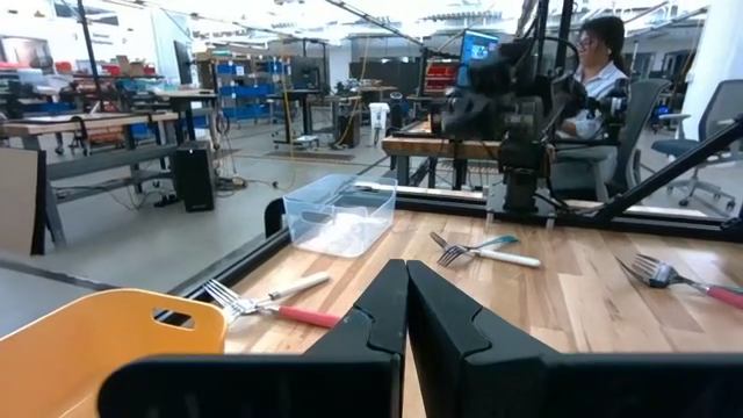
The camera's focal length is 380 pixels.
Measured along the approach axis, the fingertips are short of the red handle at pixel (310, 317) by 9.9 in.
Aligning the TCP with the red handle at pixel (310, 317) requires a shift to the left.
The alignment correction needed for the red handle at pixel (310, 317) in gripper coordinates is 3.2 in to the left and 7.6 in down.
